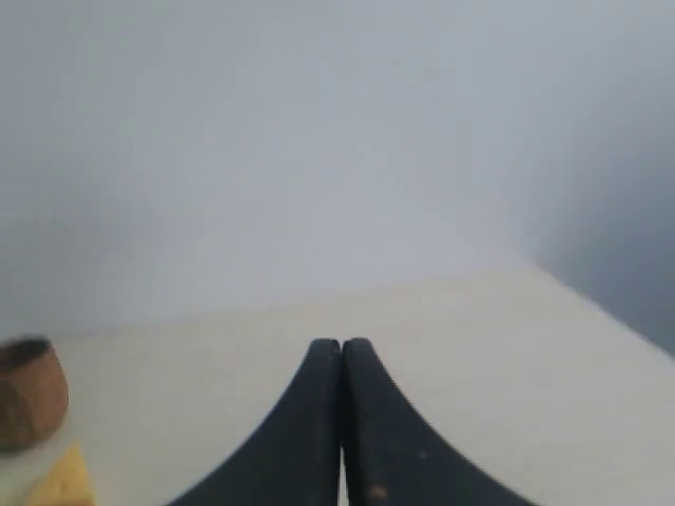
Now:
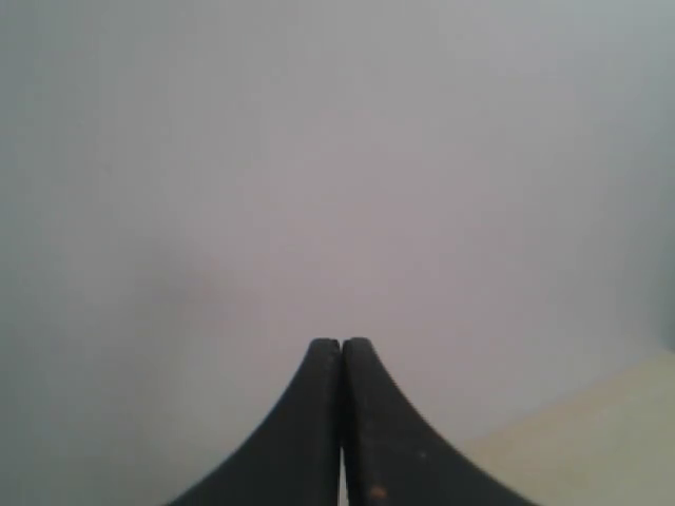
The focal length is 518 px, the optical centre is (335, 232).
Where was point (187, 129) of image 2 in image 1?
out of view
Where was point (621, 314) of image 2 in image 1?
[502, 215]
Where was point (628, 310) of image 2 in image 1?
[509, 213]
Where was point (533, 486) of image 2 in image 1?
[371, 333]
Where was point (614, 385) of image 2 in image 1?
[473, 281]
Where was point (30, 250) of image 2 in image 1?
out of view
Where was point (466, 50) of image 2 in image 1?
out of view
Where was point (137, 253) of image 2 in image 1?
out of view
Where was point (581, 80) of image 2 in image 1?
out of view
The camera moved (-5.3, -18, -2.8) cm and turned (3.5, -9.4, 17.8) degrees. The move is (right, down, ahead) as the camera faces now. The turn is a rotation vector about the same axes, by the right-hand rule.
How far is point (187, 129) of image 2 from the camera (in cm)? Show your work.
In image 1: out of view, so can't triangulate
Estimated depth ≈ 52.4 cm
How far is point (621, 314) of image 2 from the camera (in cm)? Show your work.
In image 1: (502, 215)
Lens distortion: small
With the camera's turn undone = (502, 215) rotated by (-3.5, 9.4, -17.8) degrees = (590, 179)
Shift in y = 179 - 314 = -135 px
Pixels from centre = 179 - 232 = -53 px
Depth = (focal length × move down - pixels from centre × move ahead) / shift = (518 × (-18) - (-53) × (-2.8)) / (-135) = (-9324 - 148.4) / (-135) = -9472.4 / (-135) = 70.2 cm
